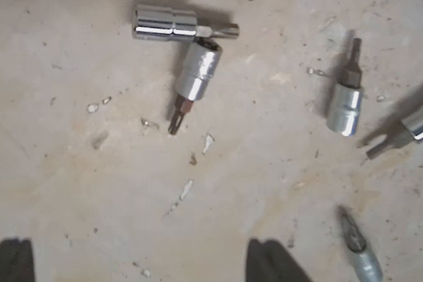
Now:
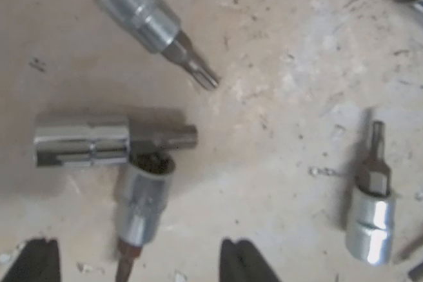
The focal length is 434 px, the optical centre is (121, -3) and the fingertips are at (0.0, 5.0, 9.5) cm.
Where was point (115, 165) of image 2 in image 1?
[182, 44]
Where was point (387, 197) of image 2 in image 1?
[359, 90]
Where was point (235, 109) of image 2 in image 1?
[264, 18]
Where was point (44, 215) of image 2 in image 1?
[125, 80]
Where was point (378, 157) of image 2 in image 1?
[355, 63]
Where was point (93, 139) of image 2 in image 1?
[174, 23]
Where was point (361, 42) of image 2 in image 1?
out of view
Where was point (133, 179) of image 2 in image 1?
[194, 53]
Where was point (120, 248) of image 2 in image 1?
[177, 105]
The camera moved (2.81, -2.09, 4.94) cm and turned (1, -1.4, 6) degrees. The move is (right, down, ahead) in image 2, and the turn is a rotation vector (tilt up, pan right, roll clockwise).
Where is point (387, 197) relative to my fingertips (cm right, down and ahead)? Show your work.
Match in image 1: (359, 90)
Lens distortion: small
With the camera's turn undone = (359, 90) rotated by (-1, 1.4, -6) degrees = (383, 73)
Disparity in y = 73 - 197 = -124 px
Pixels from centre = 73 - (-3) = 76 px
Depth = (focal length * move down - pixels from centre * move ahead) / disparity = (434 * (-2.09) - 76 * 4.94) / (-124) = (-907.06 - 375.44) / (-124) = -1282.5 / (-124) = 10.3 cm
Right of the camera ~ 6.3 cm
Down from the camera ~ 4.4 cm
From the fingertips = (right, down, depth) - fingertips = (6.3, 4.4, 10.3) - (0.0, 5.0, 9.5) = (6.3, -0.6, 0.8) cm
Would closing now pinch that exact spot? no
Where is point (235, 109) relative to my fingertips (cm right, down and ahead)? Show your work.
Match in image 1: (264, 18)
Lens distortion: small
With the camera's turn undone = (264, 18) rotated by (-1, 1.4, -6) degrees = (278, 10)
Disparity in y = 10 - 109 = -99 px
Pixels from centre = 10 - (-3) = 13 px
Depth = (focal length * move down - pixels from centre * move ahead) / disparity = (434 * (-2.09) - 13 * 4.94) / (-99) = (-907.06 - 64.22) / (-99) = -971.28 / (-99) = 9.8 cm
Right of the camera = (x - centre x) * depth / focal length = (235 - 121) * 9.8 / 434 = 2.6 cm
Down from the camera = (y - centre y) * depth / focal length = (109 - (-3)) * 9.8 / 434 = 2.5 cm
From the fingertips = (right, down, depth) - fingertips = (2.6, 2.5, 9.8) - (0.0, 5.0, 9.5) = (2.6, -2.5, 0.3) cm
Would closing now pinch that exact spot? no
